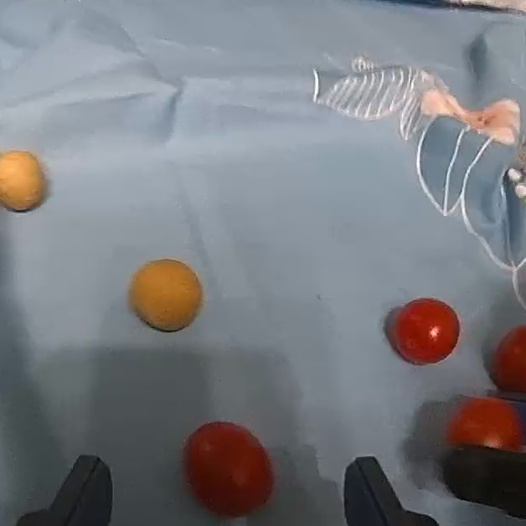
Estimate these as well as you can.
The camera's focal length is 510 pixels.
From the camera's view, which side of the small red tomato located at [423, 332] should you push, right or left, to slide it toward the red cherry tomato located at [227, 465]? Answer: right
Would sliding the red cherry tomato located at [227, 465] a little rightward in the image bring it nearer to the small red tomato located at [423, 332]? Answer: yes
